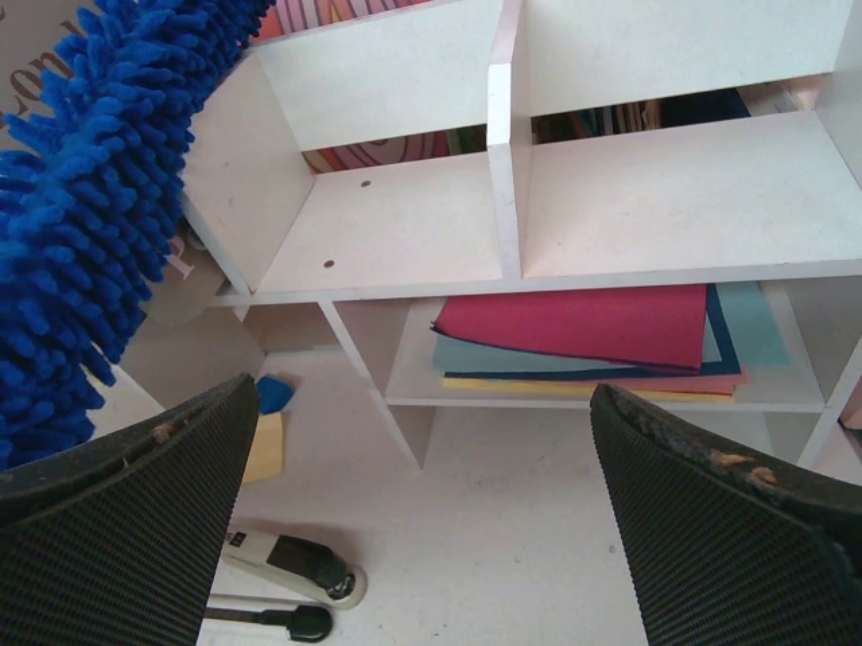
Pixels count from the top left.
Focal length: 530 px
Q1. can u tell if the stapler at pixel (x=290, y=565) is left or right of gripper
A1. Left

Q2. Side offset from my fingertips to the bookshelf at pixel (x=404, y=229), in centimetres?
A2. 2 cm left

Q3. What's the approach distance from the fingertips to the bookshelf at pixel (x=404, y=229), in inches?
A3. Roughly 8 in

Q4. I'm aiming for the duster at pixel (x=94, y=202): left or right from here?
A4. Left

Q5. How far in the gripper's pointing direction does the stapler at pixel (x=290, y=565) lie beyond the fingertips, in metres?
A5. Roughly 0.05 m

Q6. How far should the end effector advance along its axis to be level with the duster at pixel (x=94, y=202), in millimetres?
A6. Roughly 111 mm

